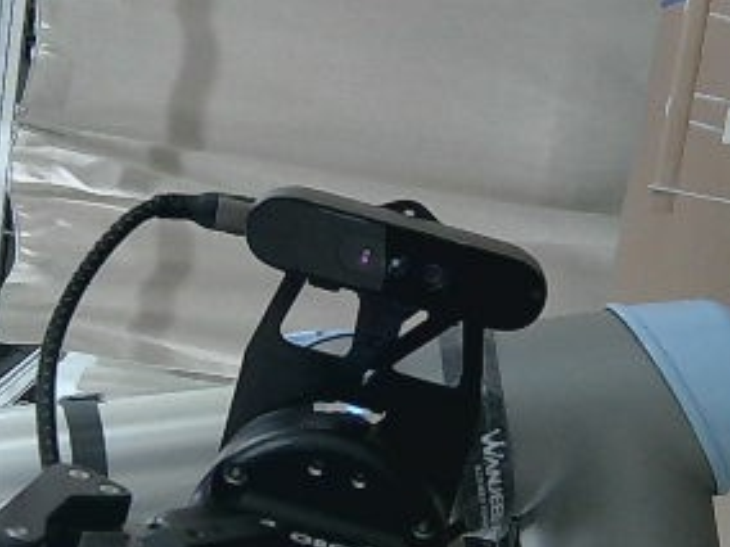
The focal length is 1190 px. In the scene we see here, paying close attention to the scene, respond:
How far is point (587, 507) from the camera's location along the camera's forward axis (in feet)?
1.39

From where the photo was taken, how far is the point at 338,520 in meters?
0.32

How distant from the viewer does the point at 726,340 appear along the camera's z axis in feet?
1.43

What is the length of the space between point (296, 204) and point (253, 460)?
73 millimetres

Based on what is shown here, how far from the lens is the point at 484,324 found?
34.8 centimetres

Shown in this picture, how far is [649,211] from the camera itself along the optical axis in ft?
4.40

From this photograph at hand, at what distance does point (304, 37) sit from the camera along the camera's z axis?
1.92m

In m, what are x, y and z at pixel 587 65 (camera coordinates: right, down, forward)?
(0.362, -0.339, 1.951)

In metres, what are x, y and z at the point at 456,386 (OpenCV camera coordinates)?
(0.028, 0.034, 0.358)

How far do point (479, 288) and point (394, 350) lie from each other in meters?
0.03

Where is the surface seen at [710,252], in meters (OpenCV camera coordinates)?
(0.328, -0.019, 1.127)

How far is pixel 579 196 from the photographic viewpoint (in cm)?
196.7

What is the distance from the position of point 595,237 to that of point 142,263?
2.441 feet

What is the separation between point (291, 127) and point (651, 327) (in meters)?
1.52

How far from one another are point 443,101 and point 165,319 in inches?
22.97

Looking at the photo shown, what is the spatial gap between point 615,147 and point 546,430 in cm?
159.9

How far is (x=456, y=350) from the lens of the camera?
1.201 ft

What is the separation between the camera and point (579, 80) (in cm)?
195.2
